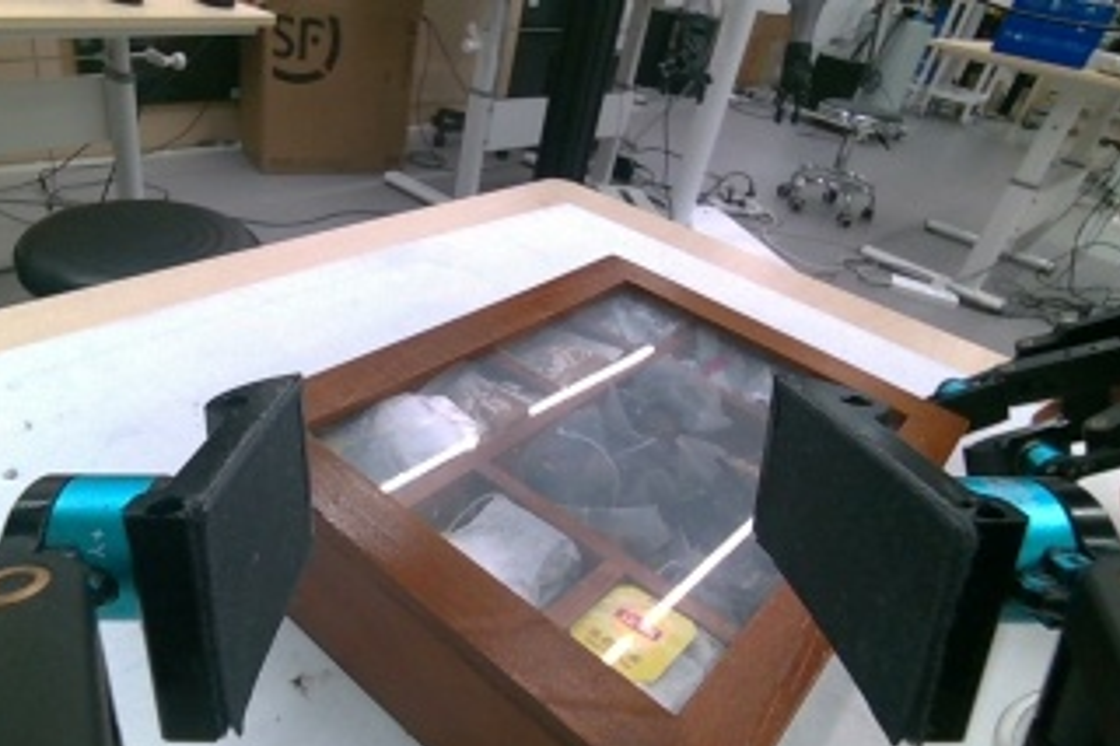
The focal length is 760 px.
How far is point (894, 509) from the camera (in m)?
0.080
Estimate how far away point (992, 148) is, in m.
4.857
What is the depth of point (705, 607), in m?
0.234
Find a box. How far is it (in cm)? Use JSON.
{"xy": [537, 439], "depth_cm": 29.3}
